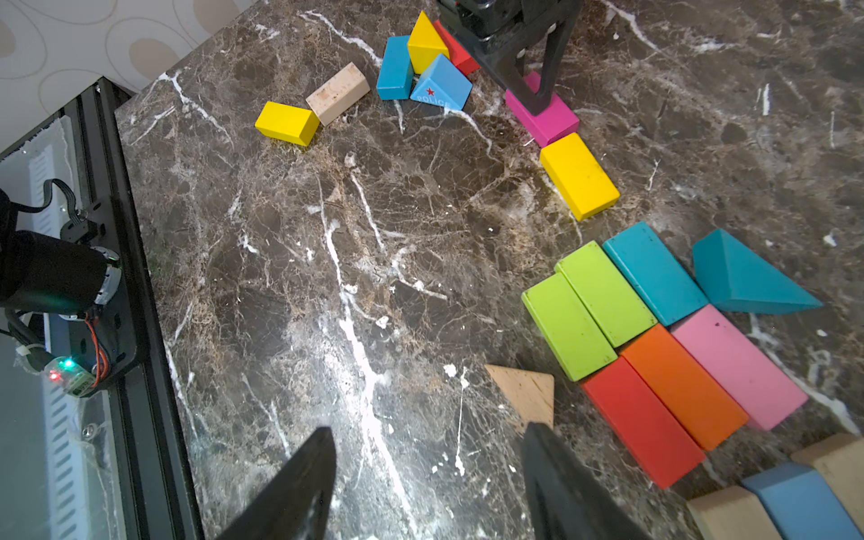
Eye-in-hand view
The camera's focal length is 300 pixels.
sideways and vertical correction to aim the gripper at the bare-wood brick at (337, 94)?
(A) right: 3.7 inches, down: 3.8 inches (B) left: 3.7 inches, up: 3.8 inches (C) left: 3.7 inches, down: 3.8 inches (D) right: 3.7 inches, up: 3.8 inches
(B)
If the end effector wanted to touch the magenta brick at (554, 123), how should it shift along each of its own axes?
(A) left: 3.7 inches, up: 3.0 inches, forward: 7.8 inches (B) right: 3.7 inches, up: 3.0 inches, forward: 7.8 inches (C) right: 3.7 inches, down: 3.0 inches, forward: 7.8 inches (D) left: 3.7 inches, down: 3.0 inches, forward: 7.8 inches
(B)
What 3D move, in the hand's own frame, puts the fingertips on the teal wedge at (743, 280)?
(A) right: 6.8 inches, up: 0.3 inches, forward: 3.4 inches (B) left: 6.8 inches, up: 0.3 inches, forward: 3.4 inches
(A)
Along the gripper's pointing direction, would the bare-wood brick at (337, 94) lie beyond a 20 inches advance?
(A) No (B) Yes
(A)
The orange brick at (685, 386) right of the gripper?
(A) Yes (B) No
(A)
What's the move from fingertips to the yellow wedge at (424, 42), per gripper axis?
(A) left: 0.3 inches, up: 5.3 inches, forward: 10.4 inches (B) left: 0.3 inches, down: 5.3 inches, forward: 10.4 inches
(A)
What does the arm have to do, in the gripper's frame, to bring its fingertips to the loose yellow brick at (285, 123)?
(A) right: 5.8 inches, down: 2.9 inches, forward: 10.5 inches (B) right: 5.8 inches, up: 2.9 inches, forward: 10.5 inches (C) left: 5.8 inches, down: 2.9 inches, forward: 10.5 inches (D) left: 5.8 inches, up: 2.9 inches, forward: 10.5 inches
(D)
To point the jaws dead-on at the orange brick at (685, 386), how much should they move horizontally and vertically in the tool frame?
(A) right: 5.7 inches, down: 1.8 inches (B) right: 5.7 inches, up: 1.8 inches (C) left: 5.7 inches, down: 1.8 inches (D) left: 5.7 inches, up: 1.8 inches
(A)
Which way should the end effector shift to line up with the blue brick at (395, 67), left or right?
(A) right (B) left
(B)
